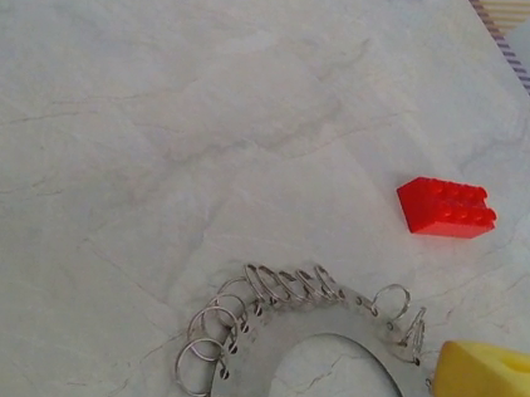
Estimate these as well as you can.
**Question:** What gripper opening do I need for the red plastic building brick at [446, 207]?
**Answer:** 3.5 centimetres

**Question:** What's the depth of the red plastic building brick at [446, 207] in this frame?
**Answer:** 30.3 centimetres

